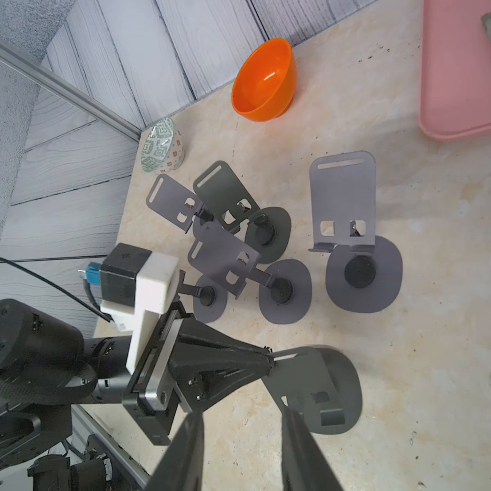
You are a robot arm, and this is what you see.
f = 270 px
I need to line up with the pink tray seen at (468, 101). How far sideways? A rough figure will do. Reply in plain English. -> 23 centimeters right or so.
How far away along the pointing direction is the pink tray from the gripper fingertips? A rough figure will do. Reply in plain English. -> The pink tray is 26 centimeters ahead.
how far is the pink tray off the gripper line vertically in the hand cam
A rough figure will do. Reply in plain English. -> Move 10 centimeters up.
